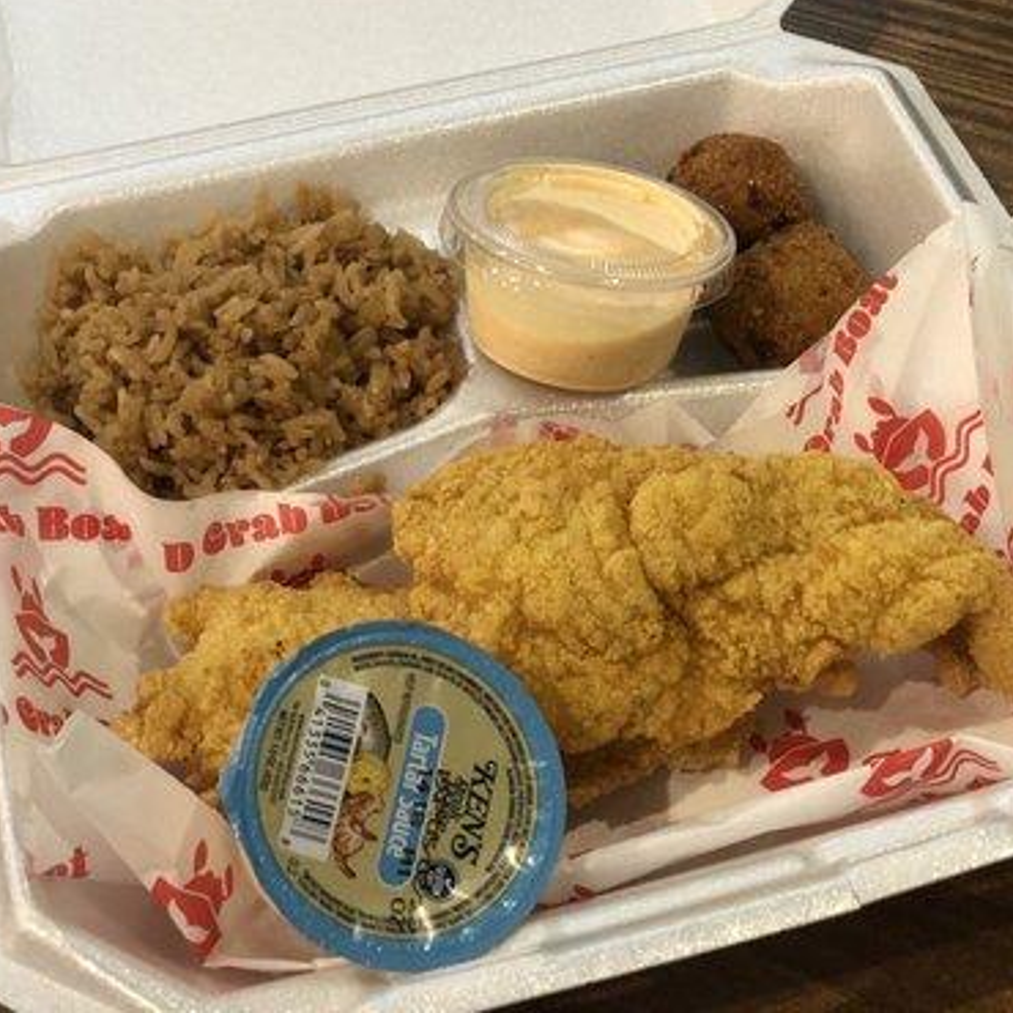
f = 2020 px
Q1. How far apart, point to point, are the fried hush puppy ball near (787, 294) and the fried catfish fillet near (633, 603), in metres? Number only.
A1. 0.117

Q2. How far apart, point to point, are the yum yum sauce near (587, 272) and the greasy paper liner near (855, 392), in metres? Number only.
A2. 0.064

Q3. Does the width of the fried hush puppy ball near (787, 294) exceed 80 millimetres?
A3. no

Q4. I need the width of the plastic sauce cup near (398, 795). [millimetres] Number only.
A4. 62

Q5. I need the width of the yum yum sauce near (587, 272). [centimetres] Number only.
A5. 5.9

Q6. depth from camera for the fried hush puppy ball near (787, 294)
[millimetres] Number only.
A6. 460

